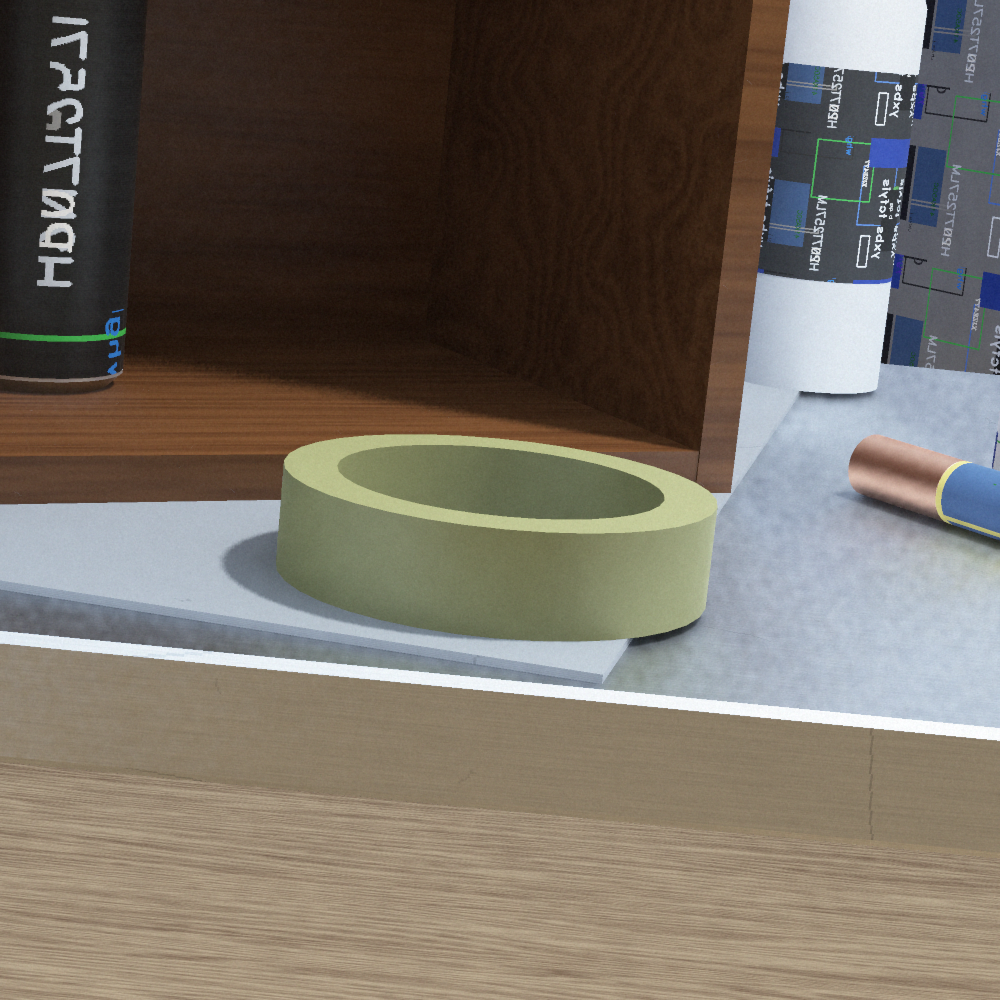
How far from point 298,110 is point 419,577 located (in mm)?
314

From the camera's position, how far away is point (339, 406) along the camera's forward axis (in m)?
0.713

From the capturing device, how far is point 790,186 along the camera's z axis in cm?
88.5

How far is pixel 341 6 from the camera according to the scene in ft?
2.647

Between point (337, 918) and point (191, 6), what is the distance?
5.154ft

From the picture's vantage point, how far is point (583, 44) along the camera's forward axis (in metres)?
0.753

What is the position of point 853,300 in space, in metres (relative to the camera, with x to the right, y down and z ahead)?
(0.127, -0.071, 0.893)

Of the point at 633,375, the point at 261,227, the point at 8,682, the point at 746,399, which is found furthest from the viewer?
the point at 746,399

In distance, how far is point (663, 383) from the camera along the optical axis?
28.18 inches

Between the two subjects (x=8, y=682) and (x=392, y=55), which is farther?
(x=392, y=55)

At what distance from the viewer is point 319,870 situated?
2371 millimetres

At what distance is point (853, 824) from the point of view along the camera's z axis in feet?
1.685

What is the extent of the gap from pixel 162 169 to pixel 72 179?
0.120 metres

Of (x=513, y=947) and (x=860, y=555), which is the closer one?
(x=860, y=555)

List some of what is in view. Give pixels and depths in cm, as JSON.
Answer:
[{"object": "battery", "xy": [928, 483], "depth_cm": 70.1}]

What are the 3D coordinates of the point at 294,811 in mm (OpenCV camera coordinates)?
(-208, 315, 2524)

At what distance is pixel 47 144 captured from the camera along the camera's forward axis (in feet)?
2.192

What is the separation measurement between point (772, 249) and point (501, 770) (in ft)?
1.372
